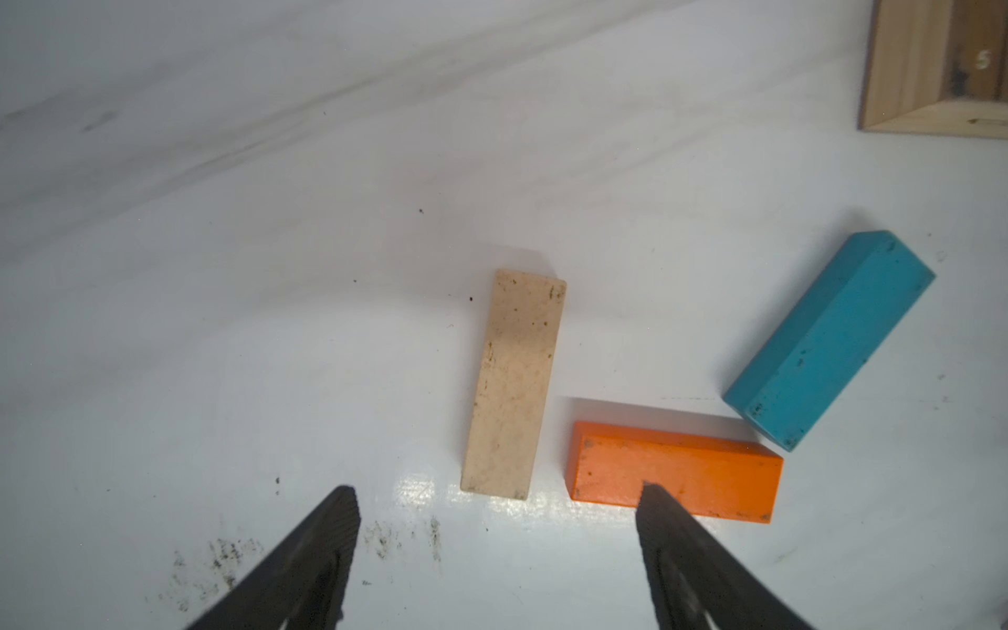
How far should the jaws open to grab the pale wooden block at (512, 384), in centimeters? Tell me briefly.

The pale wooden block at (512, 384) measures 2.9 centimeters across.

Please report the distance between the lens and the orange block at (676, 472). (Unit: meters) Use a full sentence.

Relative to the camera, the orange block at (676, 472) sits at a depth of 0.151 meters.

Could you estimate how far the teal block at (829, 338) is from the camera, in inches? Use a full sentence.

In camera coordinates, the teal block at (829, 338) has a depth of 5.8 inches.

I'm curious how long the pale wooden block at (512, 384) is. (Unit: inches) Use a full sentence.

The span of the pale wooden block at (512, 384) along its longest direction is 3.5 inches.

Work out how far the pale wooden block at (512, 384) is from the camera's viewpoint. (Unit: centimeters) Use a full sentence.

The estimated depth of the pale wooden block at (512, 384) from the camera is 14.4 centimeters.

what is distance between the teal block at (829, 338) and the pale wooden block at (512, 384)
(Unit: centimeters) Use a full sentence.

The straight-line distance between the teal block at (829, 338) and the pale wooden block at (512, 384) is 13.3 centimeters.

